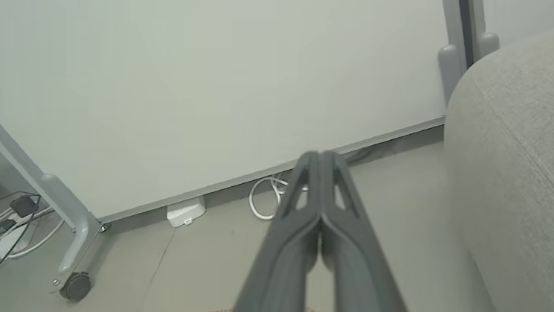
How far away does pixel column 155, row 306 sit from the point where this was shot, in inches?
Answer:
31.5
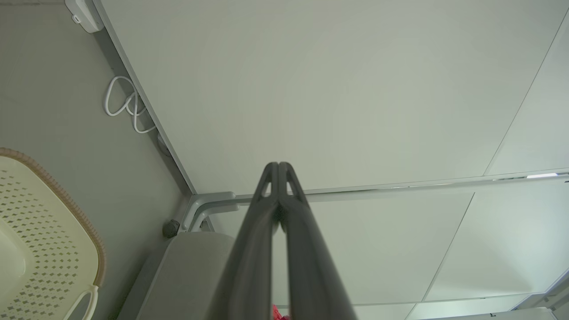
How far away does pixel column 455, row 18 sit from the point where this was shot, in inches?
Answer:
21.2
